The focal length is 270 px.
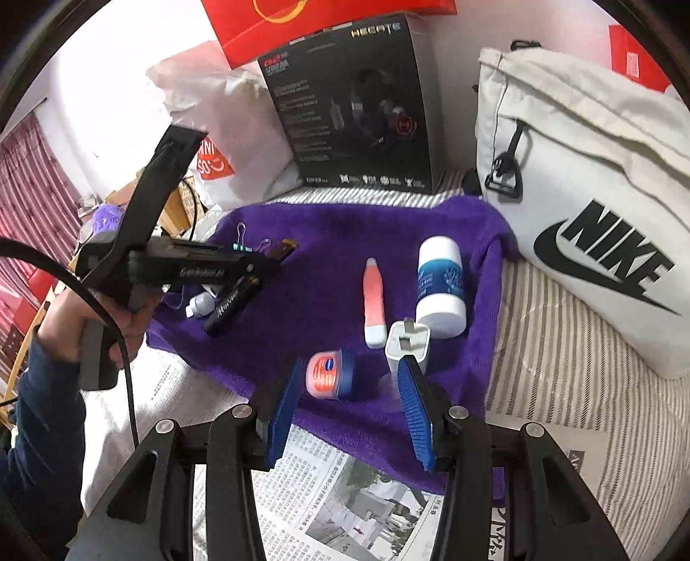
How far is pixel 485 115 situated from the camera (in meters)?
0.17

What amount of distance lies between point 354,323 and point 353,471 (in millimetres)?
115

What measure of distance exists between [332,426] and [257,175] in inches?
14.62

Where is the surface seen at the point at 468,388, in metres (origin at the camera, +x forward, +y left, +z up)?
(0.132, -0.066, -0.053)

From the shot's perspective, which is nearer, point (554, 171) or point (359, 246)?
point (554, 171)

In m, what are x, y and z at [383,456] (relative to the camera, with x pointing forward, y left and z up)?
(0.118, -0.017, -0.084)

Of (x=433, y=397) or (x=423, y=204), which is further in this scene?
(x=423, y=204)

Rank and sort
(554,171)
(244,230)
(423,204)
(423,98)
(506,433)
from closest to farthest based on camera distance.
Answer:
(506,433) < (554,171) < (423,98) < (423,204) < (244,230)

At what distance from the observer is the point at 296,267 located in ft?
0.91

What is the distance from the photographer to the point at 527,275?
0.21m

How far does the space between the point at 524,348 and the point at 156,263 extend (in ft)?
0.85

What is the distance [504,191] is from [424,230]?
86 millimetres

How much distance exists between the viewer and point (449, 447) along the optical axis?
2.61 inches

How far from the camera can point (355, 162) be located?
0.33m

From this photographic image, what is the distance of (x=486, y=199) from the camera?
0.21m

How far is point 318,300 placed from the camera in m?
0.24

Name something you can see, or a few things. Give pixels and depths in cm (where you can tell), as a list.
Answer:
- pink tube (372, 302): 21.0 cm
- small white bottle (200, 304): 25.3 cm
- black cable (125, 358)
- black tube (228, 309): 24.8 cm
- striped bedding (538, 345): 16.5 cm
- white charger plug (408, 345): 16.0 cm

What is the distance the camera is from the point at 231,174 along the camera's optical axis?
346 mm
